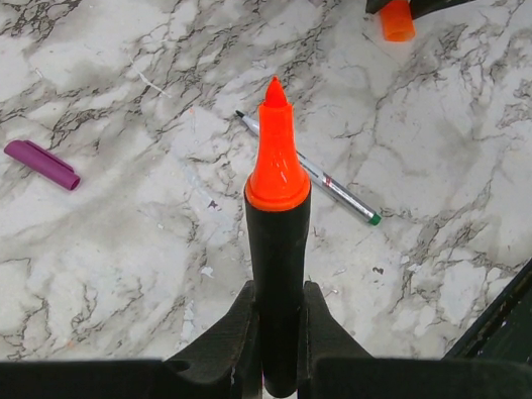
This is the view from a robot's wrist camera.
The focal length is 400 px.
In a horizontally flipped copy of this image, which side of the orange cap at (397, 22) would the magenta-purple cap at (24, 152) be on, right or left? right
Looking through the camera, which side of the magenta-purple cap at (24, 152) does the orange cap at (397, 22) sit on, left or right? right
